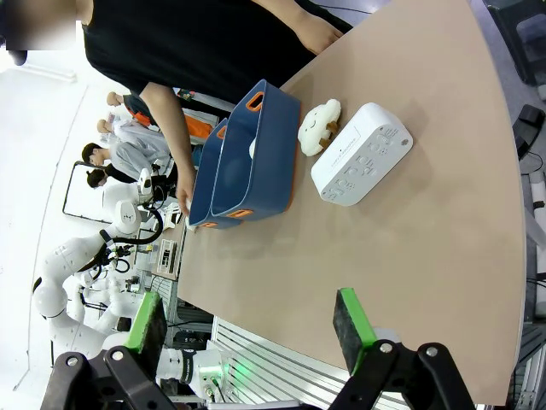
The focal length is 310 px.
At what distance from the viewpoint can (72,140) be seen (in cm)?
481.2

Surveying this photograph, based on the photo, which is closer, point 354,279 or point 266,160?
point 354,279

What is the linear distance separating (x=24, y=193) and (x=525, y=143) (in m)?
6.314

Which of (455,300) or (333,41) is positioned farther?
(333,41)

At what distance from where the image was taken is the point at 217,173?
0.713m

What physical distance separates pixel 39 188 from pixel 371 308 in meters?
5.876

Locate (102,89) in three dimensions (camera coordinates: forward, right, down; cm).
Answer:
(521.3, -342.4, -244.0)

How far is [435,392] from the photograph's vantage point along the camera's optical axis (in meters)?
0.075

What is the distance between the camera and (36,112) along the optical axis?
4.387 m

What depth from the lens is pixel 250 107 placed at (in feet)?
2.324

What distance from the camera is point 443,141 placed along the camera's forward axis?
1.040 feet

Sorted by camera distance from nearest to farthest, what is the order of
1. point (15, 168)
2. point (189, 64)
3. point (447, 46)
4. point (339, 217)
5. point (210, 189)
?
point (447, 46)
point (339, 217)
point (189, 64)
point (210, 189)
point (15, 168)

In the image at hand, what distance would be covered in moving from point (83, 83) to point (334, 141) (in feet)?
21.197

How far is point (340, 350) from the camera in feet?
1.256

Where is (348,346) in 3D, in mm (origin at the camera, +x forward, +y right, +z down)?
(111, 29, 53)

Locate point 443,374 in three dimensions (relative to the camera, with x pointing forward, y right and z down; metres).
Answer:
(0.078, 0.054, 0.052)

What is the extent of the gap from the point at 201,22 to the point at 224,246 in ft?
1.914

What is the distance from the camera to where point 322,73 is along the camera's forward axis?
588 millimetres

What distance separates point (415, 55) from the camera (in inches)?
14.73

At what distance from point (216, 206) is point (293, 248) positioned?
0.242 metres

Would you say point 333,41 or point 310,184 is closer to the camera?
point 310,184

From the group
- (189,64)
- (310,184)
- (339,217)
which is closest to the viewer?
(339,217)

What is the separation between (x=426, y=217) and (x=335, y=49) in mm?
417
